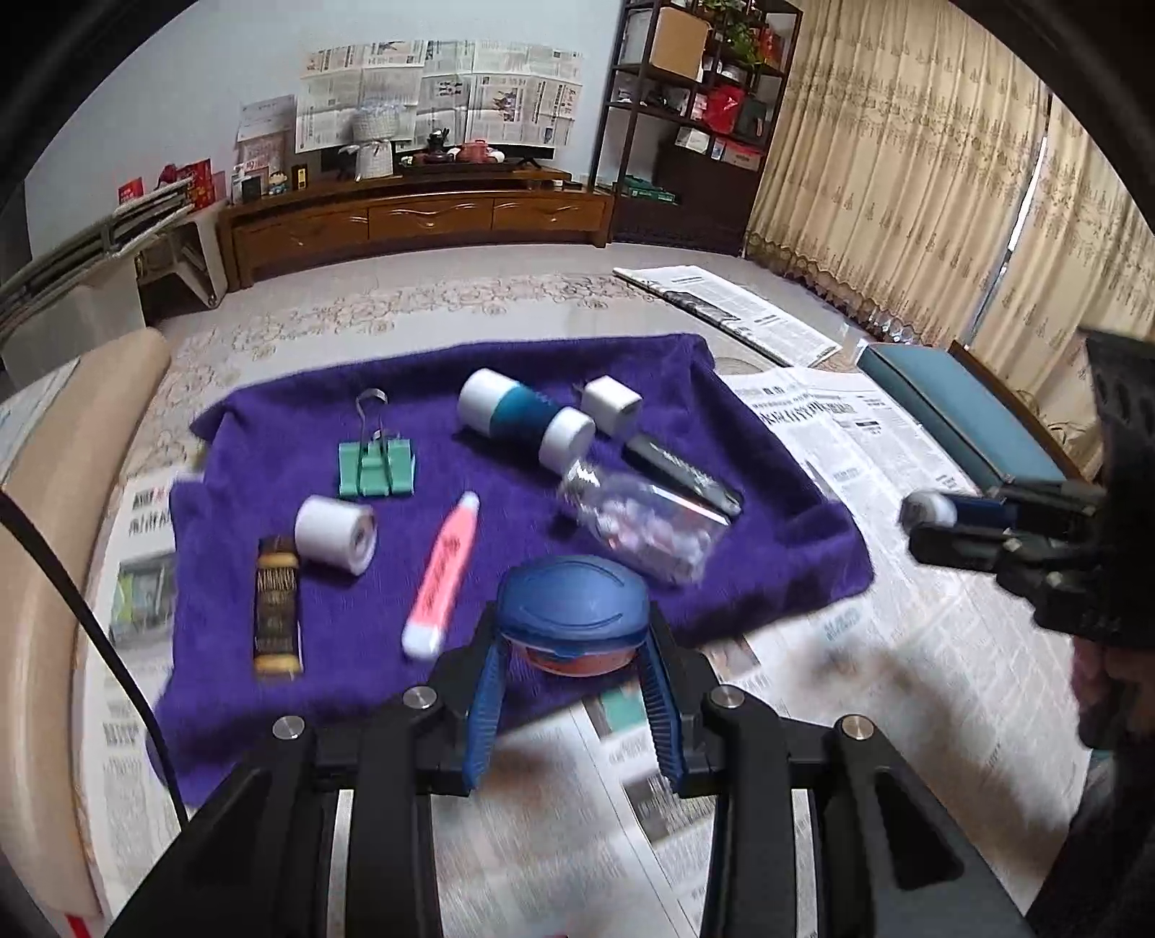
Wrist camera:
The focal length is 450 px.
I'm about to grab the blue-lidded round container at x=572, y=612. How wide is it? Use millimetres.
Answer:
The breadth of the blue-lidded round container at x=572, y=612 is about 35 millimetres.
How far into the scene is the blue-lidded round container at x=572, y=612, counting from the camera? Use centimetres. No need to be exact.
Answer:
Along the camera's viewing axis, the blue-lidded round container at x=572, y=612 is 9 centimetres out.
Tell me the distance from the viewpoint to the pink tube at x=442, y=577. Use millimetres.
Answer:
The distance between the lens and the pink tube at x=442, y=577 is 185 millimetres.
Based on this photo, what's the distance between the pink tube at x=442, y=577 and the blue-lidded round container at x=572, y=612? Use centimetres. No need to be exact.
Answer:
The 3D distance between the pink tube at x=442, y=577 and the blue-lidded round container at x=572, y=612 comes to 11 centimetres.
